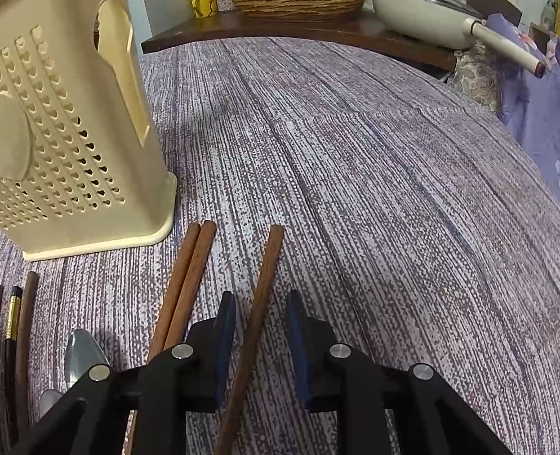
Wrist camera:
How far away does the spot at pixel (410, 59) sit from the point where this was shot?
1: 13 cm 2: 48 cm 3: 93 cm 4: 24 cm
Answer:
2
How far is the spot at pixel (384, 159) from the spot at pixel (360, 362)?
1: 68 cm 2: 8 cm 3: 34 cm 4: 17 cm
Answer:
4
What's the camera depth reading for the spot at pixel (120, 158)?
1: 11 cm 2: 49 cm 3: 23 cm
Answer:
1
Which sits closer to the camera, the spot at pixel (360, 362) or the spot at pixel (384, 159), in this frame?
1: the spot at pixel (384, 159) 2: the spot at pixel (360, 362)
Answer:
2
